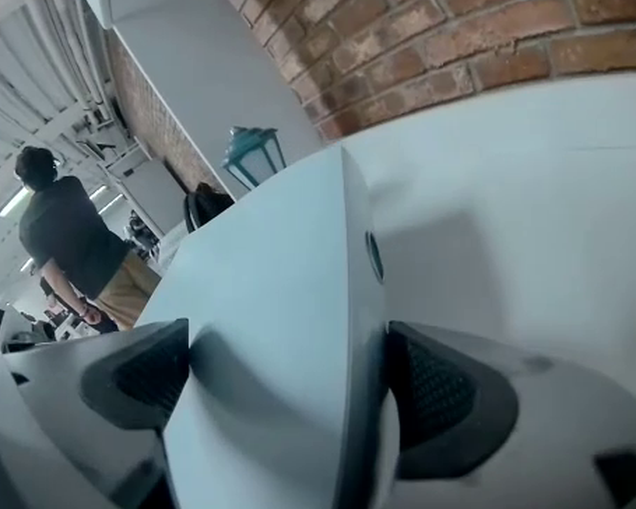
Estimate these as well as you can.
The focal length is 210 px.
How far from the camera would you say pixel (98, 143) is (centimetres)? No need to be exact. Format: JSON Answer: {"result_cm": 197}
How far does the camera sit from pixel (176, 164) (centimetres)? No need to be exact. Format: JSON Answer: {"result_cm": 176}
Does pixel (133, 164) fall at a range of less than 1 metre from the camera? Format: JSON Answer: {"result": false}
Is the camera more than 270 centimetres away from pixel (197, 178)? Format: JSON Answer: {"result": false}
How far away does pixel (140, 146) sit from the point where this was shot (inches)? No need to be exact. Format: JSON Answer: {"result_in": 82}
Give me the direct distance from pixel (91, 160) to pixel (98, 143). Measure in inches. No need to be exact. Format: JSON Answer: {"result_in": 32}
